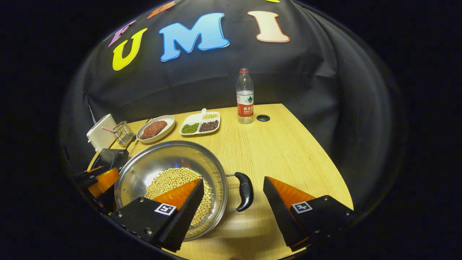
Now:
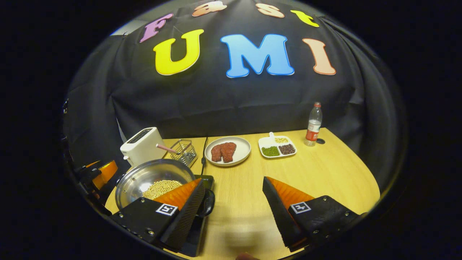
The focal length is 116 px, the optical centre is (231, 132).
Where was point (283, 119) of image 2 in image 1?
[219, 95]
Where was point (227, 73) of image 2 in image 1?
[161, 58]
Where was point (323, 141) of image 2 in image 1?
[268, 119]
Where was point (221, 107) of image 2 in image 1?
[158, 89]
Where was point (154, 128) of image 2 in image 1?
[109, 115]
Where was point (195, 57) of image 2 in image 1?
[136, 51]
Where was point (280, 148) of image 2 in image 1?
[203, 124]
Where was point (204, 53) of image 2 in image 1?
[145, 46]
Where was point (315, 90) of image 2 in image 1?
[259, 59]
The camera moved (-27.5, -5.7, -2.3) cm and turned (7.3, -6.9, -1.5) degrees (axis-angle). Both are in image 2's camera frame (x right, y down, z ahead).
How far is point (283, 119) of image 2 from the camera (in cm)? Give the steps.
Same point in image 1: (219, 95)
Lens distortion: too large to triangulate
Estimated depth ≈ 59.3 cm
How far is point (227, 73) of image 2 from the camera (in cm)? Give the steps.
Same point in image 1: (161, 58)
Lens distortion: too large to triangulate
Estimated depth ≈ 50.2 cm
